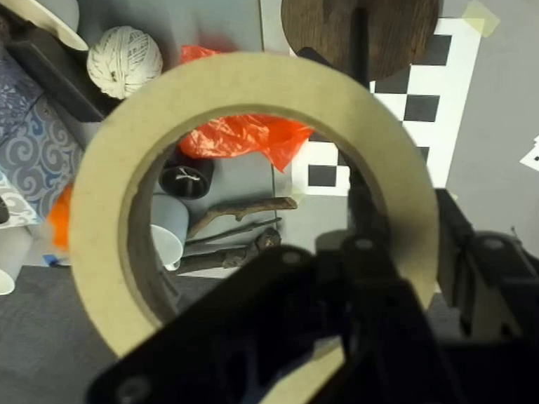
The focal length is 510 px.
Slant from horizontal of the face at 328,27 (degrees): 2°
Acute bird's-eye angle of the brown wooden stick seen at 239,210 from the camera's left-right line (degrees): 25°
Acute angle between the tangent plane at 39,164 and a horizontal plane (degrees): 86°
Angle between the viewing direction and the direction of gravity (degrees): 45°
